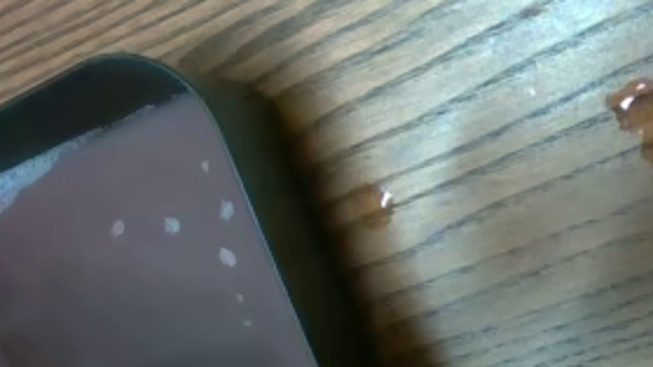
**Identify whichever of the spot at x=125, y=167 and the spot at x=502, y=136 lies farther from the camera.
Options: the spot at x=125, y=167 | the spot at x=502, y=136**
the spot at x=125, y=167

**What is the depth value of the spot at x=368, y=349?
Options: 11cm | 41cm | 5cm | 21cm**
21cm

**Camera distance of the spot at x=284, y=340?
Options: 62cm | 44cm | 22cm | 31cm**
22cm

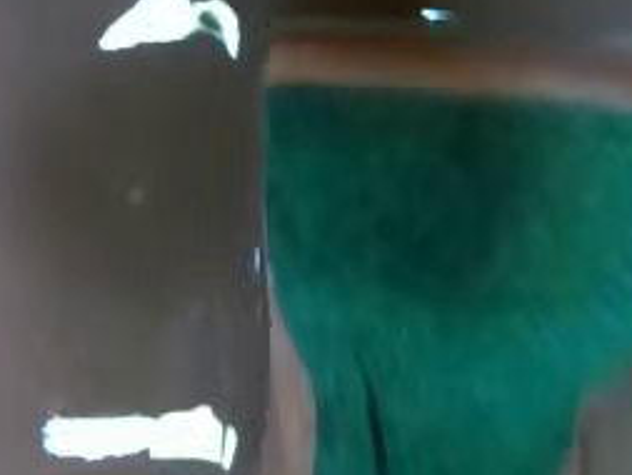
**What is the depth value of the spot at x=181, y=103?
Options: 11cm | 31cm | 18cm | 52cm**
11cm

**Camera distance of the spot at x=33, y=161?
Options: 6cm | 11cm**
11cm

